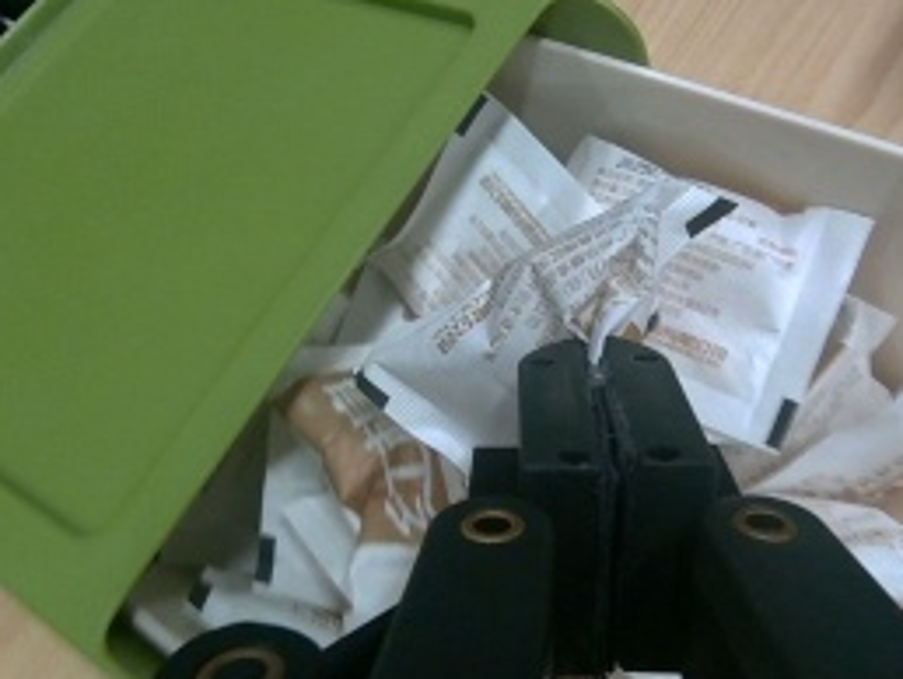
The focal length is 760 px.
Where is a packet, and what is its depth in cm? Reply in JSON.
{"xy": [502, 197], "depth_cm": 15.8}
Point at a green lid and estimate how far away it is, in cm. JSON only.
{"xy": [64, 281], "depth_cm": 14.3}
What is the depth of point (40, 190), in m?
0.157
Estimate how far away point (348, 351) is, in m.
0.148
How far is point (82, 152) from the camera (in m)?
0.159
